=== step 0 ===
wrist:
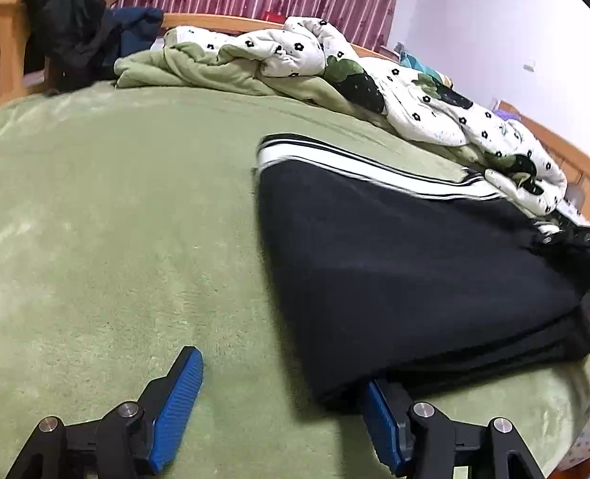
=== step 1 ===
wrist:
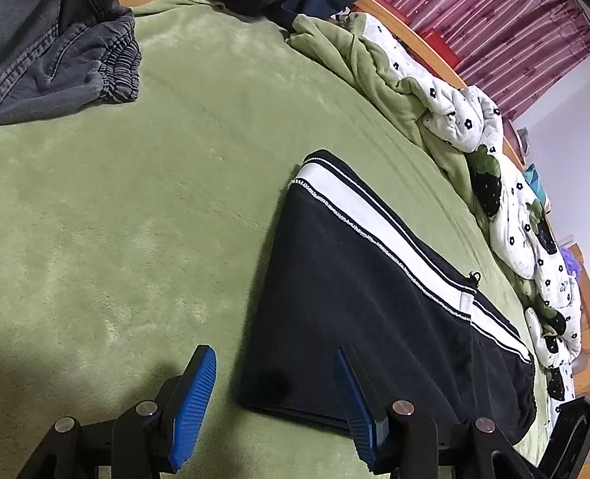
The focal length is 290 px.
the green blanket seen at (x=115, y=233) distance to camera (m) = 0.152
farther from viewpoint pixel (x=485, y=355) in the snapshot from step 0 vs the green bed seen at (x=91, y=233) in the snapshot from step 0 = green bed seen at (x=91, y=233) in the snapshot from step 0
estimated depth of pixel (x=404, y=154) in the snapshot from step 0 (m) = 0.556
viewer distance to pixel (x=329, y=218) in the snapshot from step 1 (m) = 0.251
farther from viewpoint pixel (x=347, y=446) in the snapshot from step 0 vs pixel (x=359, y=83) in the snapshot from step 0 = pixel (x=359, y=83) in the snapshot from step 0
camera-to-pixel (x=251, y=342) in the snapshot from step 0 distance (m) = 0.118
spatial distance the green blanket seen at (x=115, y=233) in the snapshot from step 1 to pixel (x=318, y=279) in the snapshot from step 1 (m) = 0.140
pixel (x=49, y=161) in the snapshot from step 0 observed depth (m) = 0.217
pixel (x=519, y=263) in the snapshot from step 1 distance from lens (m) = 0.716
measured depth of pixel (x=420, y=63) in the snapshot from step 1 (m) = 0.807
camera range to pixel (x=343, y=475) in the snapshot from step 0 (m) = 0.077
